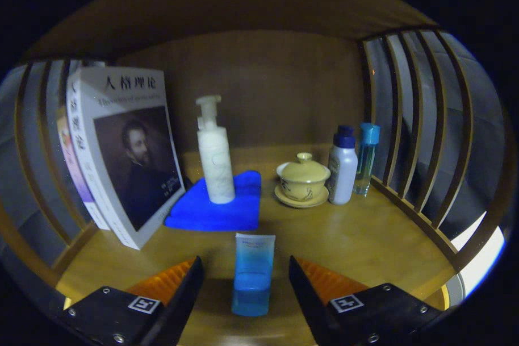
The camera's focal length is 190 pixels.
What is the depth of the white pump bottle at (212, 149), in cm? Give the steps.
True size ≈ 4.1 cm
Edges: (199, 152), (228, 147)
Size in pixels = sqrt((228 - 199)^2 + (152 - 147)^2) = 29 px
Depth = focal length * true size / size in pixels = 190 * 4.1 / 29 = 26.9 cm
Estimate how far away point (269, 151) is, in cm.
36.0
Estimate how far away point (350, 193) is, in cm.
26.5
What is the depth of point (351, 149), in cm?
23.3
